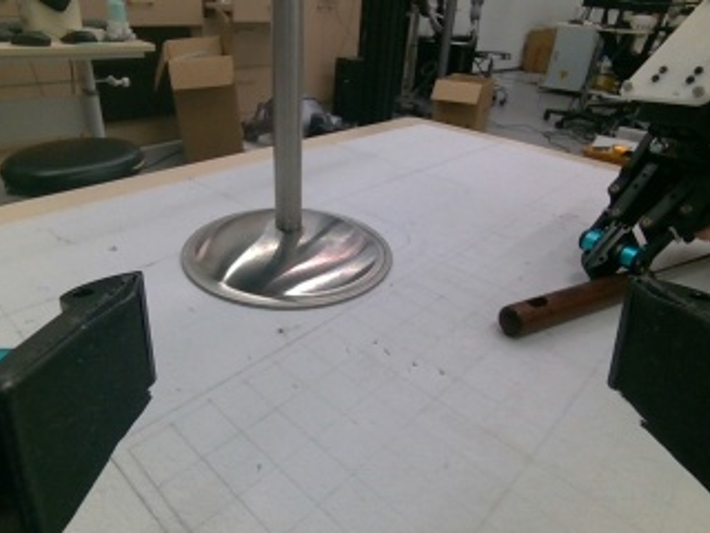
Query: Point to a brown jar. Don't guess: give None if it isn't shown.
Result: None
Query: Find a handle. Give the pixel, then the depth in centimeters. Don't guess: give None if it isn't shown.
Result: (564, 303), 30 cm
